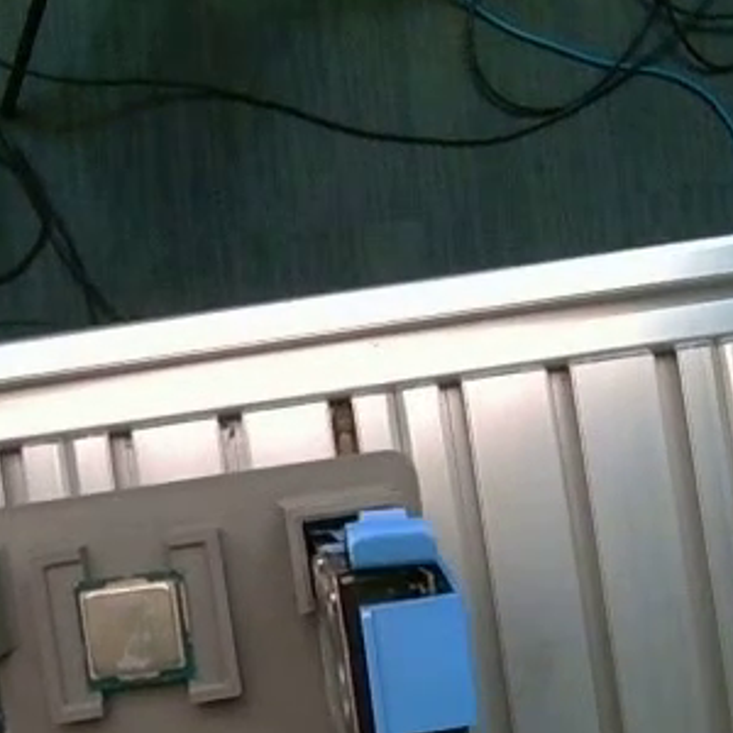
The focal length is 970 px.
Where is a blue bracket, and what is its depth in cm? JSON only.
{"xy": [414, 638], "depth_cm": 18.8}
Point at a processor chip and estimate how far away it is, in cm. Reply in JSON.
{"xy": [133, 619], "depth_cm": 32.5}
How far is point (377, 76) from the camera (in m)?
1.21
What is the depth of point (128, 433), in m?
0.35
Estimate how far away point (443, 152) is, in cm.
120.6
